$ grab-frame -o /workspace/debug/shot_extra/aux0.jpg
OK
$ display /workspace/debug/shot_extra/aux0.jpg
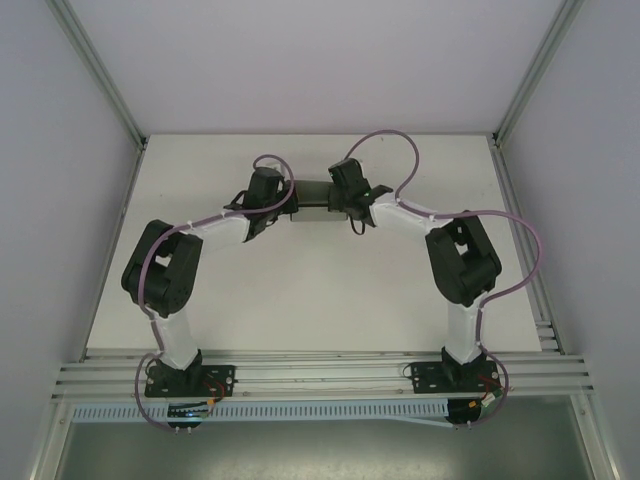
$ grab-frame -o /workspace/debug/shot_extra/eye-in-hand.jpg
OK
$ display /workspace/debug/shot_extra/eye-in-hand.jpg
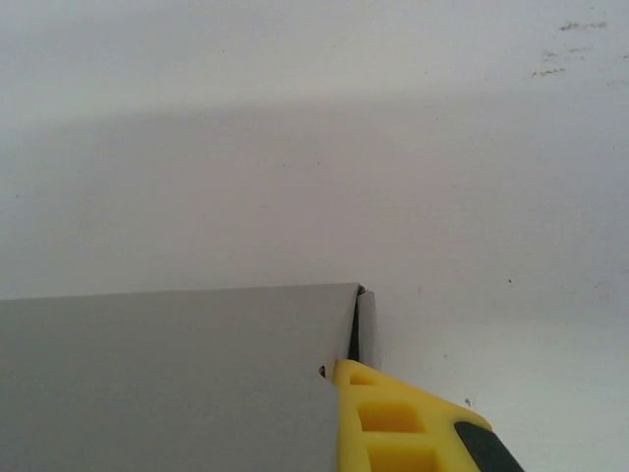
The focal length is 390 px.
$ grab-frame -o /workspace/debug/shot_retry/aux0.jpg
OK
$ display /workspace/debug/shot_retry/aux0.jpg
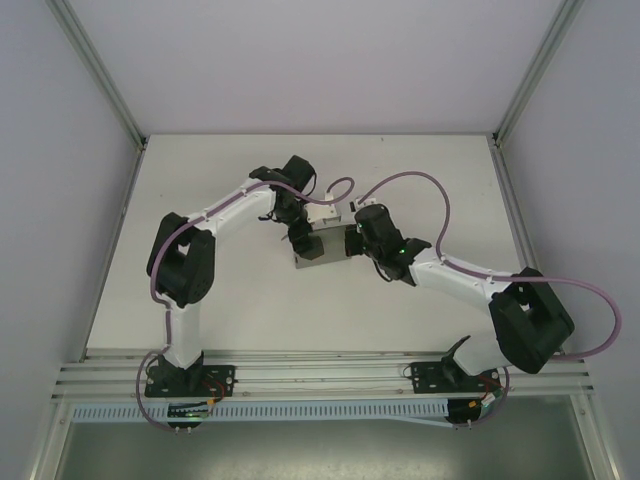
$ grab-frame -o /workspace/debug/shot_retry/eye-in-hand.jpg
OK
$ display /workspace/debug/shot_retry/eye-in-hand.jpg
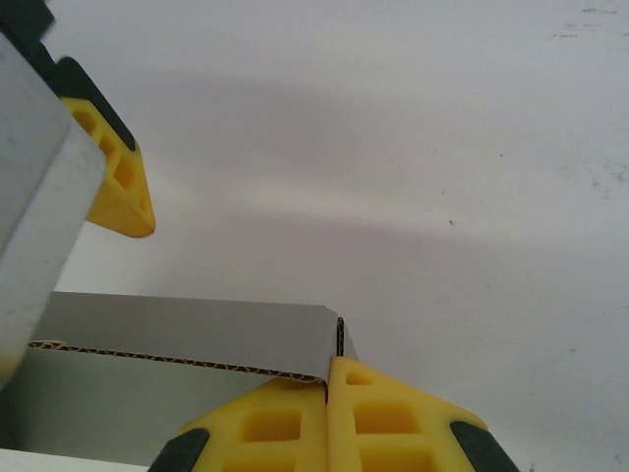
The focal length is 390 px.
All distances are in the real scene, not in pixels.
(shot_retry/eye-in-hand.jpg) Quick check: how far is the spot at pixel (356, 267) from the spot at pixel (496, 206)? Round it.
About 0.09 meters
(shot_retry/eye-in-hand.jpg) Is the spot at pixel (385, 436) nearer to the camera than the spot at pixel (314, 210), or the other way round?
The spot at pixel (385, 436)
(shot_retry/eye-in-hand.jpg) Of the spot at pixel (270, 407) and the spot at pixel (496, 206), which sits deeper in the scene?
The spot at pixel (496, 206)
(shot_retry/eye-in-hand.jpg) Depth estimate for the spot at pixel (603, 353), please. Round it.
About 0.18 meters
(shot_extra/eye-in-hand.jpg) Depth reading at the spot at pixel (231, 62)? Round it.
About 0.22 meters
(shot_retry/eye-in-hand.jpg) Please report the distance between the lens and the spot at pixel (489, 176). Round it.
About 0.23 meters
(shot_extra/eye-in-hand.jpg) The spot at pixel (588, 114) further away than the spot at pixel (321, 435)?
Yes
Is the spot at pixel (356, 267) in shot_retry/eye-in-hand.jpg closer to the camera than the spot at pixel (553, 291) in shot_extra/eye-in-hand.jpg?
No
